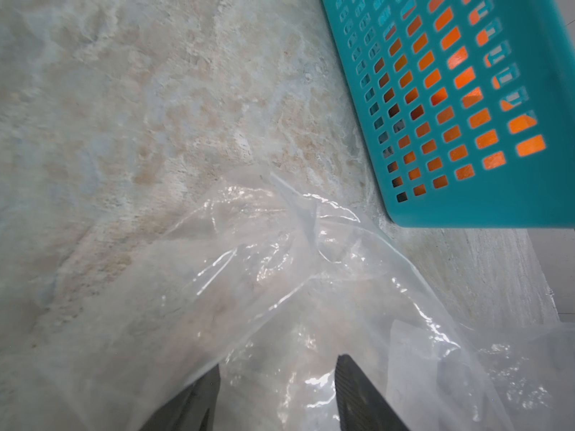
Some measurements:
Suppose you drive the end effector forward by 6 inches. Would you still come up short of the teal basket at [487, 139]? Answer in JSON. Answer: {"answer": false}
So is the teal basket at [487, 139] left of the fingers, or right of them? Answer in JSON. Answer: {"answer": "right"}
